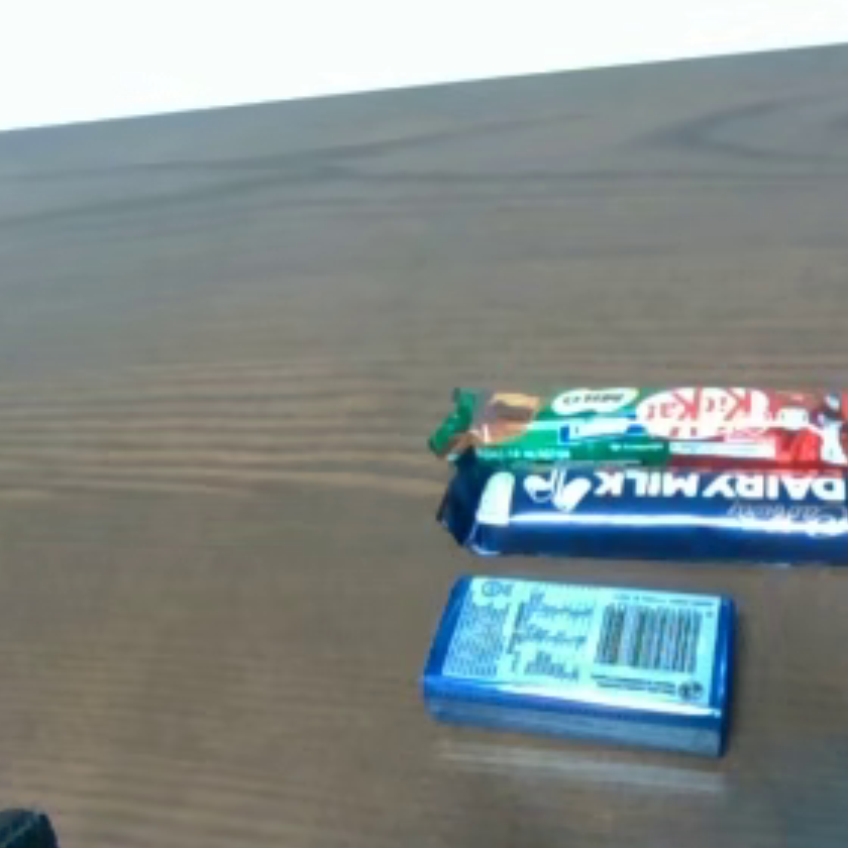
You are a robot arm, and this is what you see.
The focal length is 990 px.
[request] Given the KitKat bar seen at column 655, row 428 and the barcode packet seen at column 595, row 661, return the one closer to the camera.
[reply] Closer: the barcode packet
[request] Judging by the image, how wide do you think the barcode packet seen at column 595, row 661 is?
[reply] That'd be about 4.1 cm.
[request] Work out how long the barcode packet seen at column 595, row 661 is.
[reply] Probably 7.5 cm.
